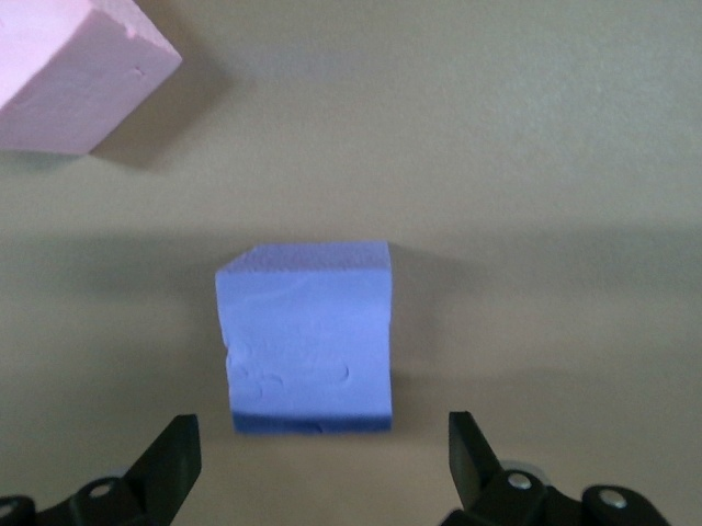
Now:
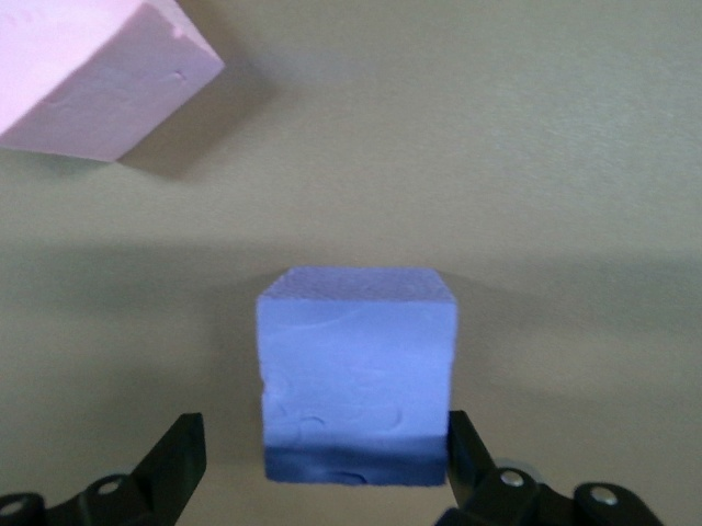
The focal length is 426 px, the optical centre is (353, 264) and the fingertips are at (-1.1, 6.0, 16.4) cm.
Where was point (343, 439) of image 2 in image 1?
[299, 394]
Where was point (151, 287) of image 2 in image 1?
[129, 270]
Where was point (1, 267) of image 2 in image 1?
out of view
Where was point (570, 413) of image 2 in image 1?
[519, 368]
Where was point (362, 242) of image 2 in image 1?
[320, 220]
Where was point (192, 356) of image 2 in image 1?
[173, 331]
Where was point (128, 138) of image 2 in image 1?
[97, 132]
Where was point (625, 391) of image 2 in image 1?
[568, 347]
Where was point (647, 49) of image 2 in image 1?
[576, 28]
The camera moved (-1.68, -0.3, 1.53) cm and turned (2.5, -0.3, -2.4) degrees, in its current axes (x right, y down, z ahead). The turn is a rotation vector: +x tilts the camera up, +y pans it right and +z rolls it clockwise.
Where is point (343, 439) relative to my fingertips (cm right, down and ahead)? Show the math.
Match in image 1: (299, 394)
Lens distortion: small
Corrected for the turn = (299, 394) rotated by (-2.5, 0.3, 2.4) degrees = (295, 412)
Disparity in x = 295 - 343 = -48 px
Pixels from centre = 295 - 353 = -58 px
Depth = (focal length * move right - pixels from centre * move ahead) / disparity = (426 * (-1.68) - (-58) * 1.53) / (-48) = (-715.68 - (-88.74)) / (-48) = -626.94 / (-48) = 13.1 cm
Right of the camera = (x - centre x) * depth / focal length = (343 - 353) * 13.1 / 426 = -0.3 cm
Down from the camera = (y - centre y) * depth / focal length = (439 - 264) * 13.1 / 426 = 5.4 cm
From the fingertips = (right, down, depth) - fingertips = (-0.3, 5.4, 13.1) - (-1.1, 6.0, 16.4) = (0.8, -0.6, -3.3) cm
Is that point where the fingertips would close? maybe
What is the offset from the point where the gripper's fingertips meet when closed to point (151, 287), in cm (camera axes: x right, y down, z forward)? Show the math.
Match in image 1: (129, 270)
Lens distortion: small, but the point shifts too little to triangulate reliably
Depth ≈ 18.4 cm
Right of the camera = (x - centre x) * depth / focal length = (151 - 353) * 18.4 / 426 = -8.7 cm
Down from the camera = (y - centre y) * depth / focal length = (287 - 264) * 18.4 / 426 = 1.0 cm
From the fingertips = (right, down, depth) - fingertips = (-8.7, 1.0, 18.4) - (-1.1, 6.0, 16.4) = (-7.6, -5.0, 2.0) cm
Is that point where the fingertips would close? no
